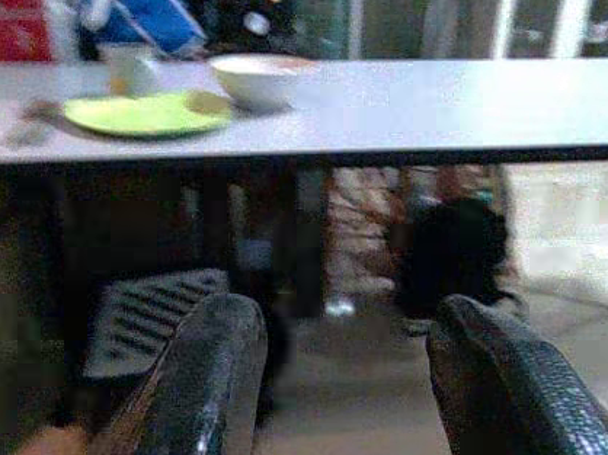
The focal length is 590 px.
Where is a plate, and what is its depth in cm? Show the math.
Pixel: (175, 114)
Edge pixels: (71, 122), (230, 109)
Size in the image = √((230 - 71)² + (122 - 109)²) = 160 px
Physical size ≈ 20.8 cm
Depth = focal length × physical size / size in the image = 590 × 20.8 / 160 = 76.7 cm
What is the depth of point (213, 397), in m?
0.07
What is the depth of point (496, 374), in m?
0.07
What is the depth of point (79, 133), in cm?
74.5
